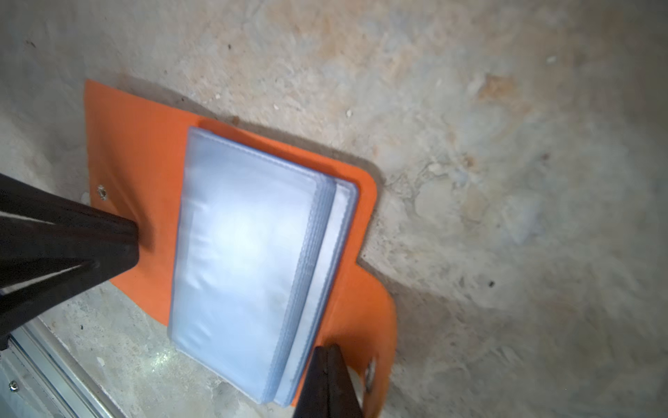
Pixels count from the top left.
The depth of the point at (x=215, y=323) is 10cm.
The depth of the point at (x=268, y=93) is 9cm.
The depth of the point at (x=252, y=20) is 8cm.
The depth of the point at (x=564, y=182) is 6cm.
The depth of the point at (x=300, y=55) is 8cm.
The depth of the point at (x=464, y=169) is 7cm.
